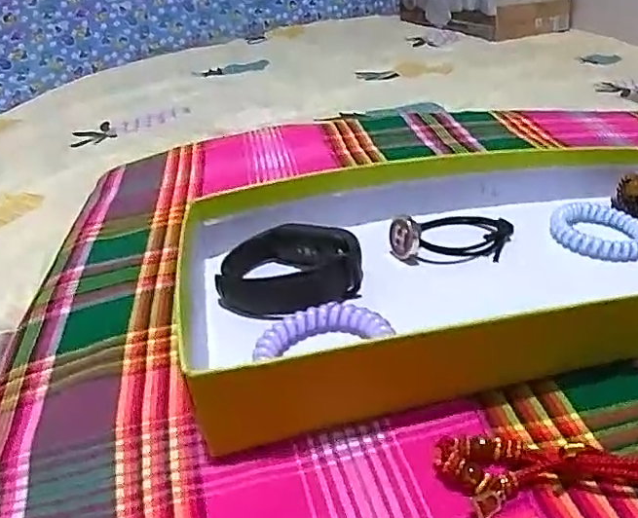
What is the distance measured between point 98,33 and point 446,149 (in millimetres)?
1194

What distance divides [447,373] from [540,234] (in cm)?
13.9

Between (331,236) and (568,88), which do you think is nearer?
(331,236)

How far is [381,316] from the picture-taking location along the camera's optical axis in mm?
229

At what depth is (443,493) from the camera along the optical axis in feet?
0.54

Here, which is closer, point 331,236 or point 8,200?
point 331,236

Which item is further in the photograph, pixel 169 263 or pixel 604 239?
pixel 169 263

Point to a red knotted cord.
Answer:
[557, 469]

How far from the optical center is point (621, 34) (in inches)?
56.07

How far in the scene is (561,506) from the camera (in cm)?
15.2

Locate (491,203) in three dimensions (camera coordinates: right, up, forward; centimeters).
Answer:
(9.5, 3.3, 33.3)

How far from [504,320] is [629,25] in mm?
1566

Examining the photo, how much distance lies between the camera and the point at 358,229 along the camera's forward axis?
12.54 inches

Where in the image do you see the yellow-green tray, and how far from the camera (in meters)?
(500, 369), 0.193 meters

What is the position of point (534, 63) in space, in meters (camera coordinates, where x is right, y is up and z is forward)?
(0.406, 0.426, 1.149)

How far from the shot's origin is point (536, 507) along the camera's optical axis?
0.15 metres

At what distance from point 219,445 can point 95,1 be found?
55.07 inches

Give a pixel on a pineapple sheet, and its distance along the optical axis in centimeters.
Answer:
[12,182], 79.9 centimeters

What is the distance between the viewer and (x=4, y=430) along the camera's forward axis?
217mm

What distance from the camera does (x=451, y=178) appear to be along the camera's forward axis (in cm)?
32.4
